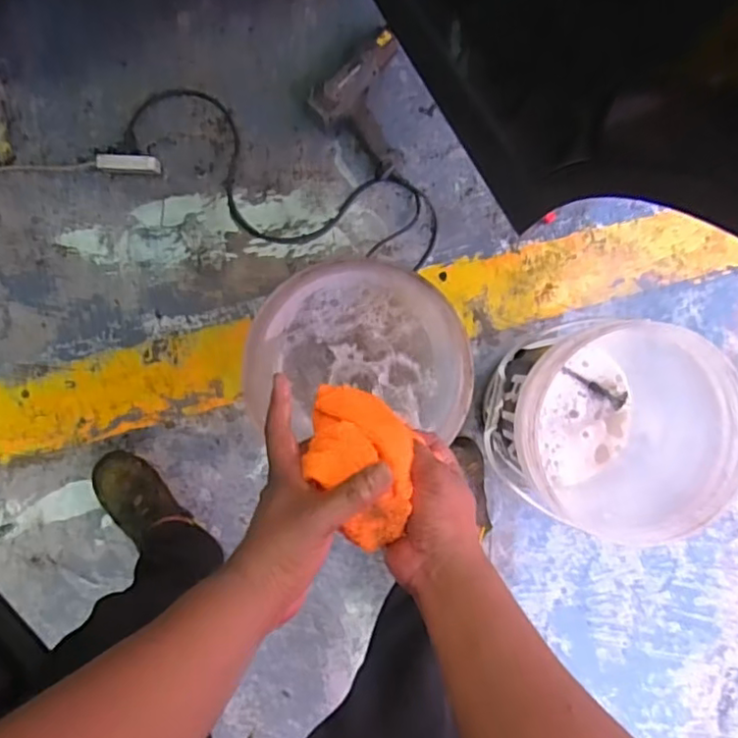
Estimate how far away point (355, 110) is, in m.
1.07
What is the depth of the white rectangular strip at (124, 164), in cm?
112.4
